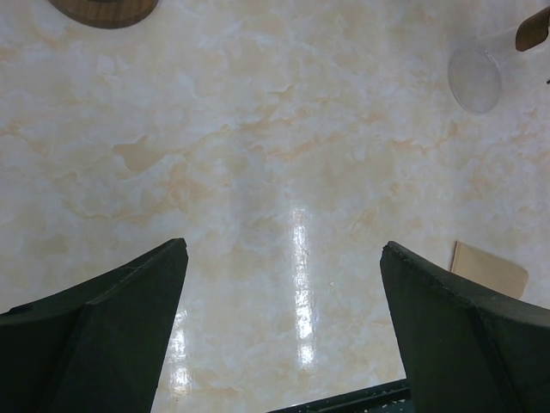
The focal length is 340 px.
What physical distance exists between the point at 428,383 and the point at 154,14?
335mm

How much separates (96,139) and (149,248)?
3.93 inches

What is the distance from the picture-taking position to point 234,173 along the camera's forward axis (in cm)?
31.2

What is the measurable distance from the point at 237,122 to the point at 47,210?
0.174 metres

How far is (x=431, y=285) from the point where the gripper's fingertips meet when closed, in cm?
6.8

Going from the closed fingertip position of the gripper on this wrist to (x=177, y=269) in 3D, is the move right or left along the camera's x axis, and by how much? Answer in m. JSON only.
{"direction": "left", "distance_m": 0.043}

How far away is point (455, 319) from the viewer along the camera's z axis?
8.4cm

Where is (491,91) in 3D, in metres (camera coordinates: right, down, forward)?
(0.269, -0.146, 0.420)

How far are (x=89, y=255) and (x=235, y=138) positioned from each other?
0.523 ft

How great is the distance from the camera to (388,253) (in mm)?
138

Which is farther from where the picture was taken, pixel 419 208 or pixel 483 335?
pixel 419 208

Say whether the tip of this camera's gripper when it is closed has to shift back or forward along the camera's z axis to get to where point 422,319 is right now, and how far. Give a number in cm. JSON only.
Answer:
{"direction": "back", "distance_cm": 4.5}

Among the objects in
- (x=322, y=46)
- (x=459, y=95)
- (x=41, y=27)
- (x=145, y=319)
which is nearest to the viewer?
(x=145, y=319)

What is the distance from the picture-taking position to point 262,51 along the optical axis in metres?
0.326

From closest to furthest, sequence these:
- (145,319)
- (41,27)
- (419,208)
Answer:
(145,319)
(41,27)
(419,208)

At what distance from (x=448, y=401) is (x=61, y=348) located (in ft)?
0.308

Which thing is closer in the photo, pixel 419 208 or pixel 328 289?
pixel 328 289

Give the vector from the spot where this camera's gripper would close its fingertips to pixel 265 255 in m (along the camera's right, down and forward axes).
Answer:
(-0.014, 0.027, 0.169)

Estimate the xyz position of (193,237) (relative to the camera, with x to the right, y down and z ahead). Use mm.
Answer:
(-76, 27, 298)

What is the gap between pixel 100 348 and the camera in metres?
0.081

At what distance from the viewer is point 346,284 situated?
1.129 ft

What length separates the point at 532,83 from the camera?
444 millimetres

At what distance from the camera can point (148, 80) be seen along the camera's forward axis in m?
0.291

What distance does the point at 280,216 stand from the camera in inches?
12.78

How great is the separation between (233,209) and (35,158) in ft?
0.533

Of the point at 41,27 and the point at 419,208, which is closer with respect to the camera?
the point at 41,27

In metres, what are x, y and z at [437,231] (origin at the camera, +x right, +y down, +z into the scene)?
(0.182, 0.028, 0.384)
